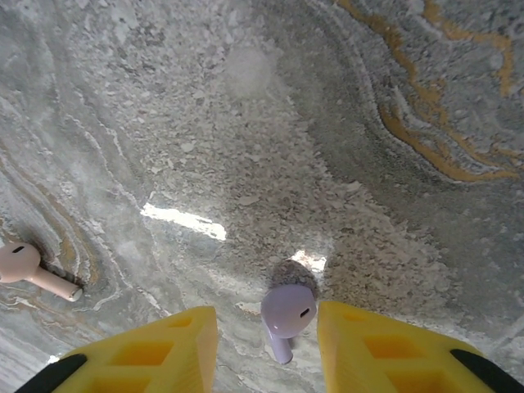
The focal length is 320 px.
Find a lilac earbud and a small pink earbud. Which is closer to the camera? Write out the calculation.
Lilac earbud: pixel (288, 306), depth ≈ 9.4 cm
Small pink earbud: pixel (19, 257), depth ≈ 11.5 cm
Depths: 9.4 < 11.5
Closer: lilac earbud
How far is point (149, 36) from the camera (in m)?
0.08
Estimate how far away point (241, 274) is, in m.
0.10
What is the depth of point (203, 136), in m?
0.09
